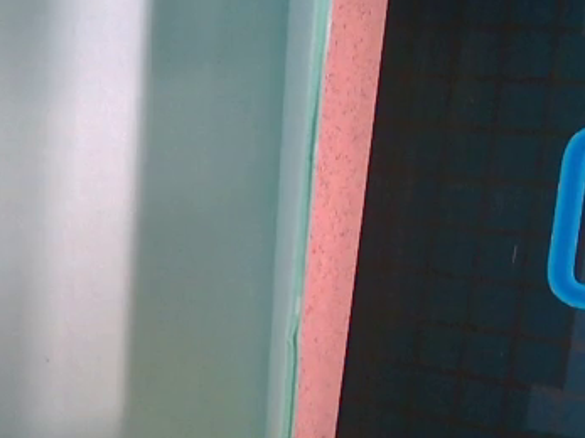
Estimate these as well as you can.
The range from the camera to the point at (388,123) is 20.6 inches.
The estimated distance from the point at (322,393) to the point at (547,105) is 10.5 inches.
The camera sees the point at (477,95) at a depth of 19.8 inches.
The Euclidean distance from the point at (378,150) to the point at (388,157) measures 0.4 inches.
